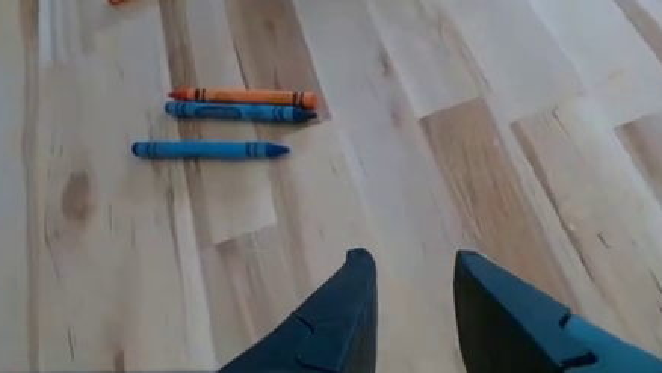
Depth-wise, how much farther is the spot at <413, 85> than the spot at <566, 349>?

0.215m

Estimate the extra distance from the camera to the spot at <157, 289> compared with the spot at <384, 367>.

0.041m

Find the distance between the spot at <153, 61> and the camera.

0.326m

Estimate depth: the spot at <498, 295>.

0.079m

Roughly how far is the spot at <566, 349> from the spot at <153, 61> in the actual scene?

0.319m

